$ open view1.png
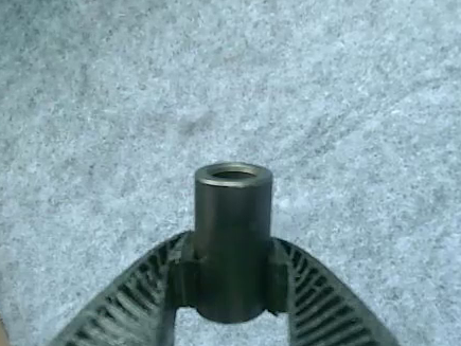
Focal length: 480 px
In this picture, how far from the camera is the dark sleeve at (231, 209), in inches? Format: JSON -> {"result_in": 4.4}
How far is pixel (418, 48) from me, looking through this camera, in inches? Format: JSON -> {"result_in": 7.0}
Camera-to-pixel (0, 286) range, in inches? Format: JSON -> {"result_in": 8.9}
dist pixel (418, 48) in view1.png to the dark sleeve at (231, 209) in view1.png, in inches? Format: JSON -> {"result_in": 4.5}
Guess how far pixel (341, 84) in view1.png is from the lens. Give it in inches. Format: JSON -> {"result_in": 7.3}
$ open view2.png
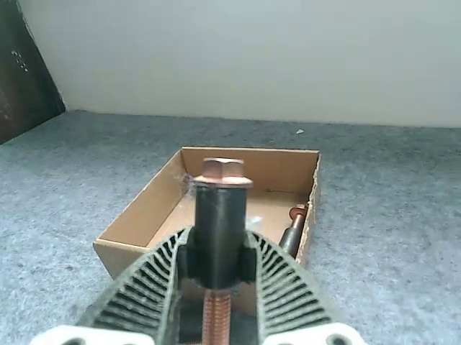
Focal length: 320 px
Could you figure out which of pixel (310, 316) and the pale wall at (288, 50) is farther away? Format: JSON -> {"result": "pale wall at (288, 50)"}
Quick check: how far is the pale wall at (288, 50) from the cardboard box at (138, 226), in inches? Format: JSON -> {"result_in": 11.7}
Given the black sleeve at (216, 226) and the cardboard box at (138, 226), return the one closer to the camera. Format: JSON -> {"result": "black sleeve"}
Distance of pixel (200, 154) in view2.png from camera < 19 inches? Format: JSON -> {"result": true}
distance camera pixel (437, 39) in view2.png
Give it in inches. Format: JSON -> {"result_in": 14.1}
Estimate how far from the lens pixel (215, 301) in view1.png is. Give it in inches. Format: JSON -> {"result_in": 4.6}
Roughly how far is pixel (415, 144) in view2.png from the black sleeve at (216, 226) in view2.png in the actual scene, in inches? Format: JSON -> {"result_in": 14.0}
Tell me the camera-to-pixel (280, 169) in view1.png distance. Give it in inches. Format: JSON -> {"result_in": 7.4}
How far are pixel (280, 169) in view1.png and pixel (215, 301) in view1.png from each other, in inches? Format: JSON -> {"result_in": 3.2}
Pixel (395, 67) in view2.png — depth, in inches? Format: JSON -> {"result_in": 15.4}
